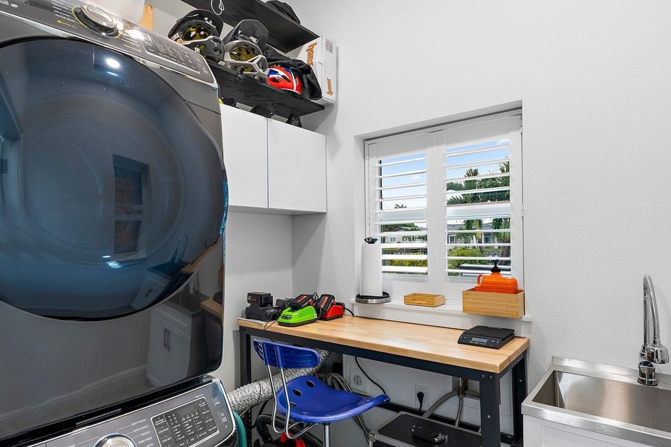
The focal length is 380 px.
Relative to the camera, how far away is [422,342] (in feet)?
5.60

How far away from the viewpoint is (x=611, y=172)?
1.64 metres

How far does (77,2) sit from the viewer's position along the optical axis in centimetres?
68

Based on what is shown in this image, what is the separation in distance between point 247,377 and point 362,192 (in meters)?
1.33

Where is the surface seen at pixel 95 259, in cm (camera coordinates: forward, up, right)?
(63, -6, -40)

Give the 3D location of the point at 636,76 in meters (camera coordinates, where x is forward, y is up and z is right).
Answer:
(1.60, 0.60, 1.24)

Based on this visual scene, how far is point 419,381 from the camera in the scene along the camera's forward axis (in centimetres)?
214

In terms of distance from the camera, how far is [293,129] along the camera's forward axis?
2.34m

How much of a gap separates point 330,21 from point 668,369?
2.64 meters

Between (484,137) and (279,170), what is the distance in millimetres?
1156

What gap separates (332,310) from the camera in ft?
7.33

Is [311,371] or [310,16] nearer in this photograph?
[311,371]

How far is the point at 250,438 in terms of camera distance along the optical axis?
219cm

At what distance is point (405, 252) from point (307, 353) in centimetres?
101

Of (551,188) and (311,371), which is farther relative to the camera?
(311,371)

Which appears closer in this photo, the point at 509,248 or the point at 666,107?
the point at 666,107

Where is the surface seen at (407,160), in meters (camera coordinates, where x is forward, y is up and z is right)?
(2.38, 0.39, 0.45)

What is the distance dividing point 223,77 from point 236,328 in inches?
55.5

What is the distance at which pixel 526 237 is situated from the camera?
186cm

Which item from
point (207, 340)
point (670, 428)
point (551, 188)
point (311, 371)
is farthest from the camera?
point (311, 371)

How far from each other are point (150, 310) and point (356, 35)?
7.61ft

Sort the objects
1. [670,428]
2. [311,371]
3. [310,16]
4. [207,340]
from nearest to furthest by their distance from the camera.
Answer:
1. [207,340]
2. [670,428]
3. [311,371]
4. [310,16]

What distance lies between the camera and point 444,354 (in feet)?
4.93
